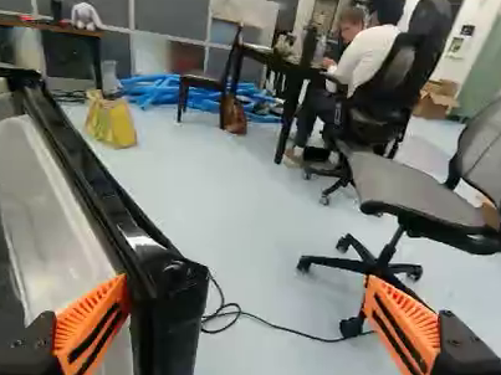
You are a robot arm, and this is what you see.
the yellow bag how wide
(in metres) Round it. Leave out the unit.
0.3

Give the depth of the yellow bag relative to the camera. (in metres) Round it. Leave out the unit.
2.2

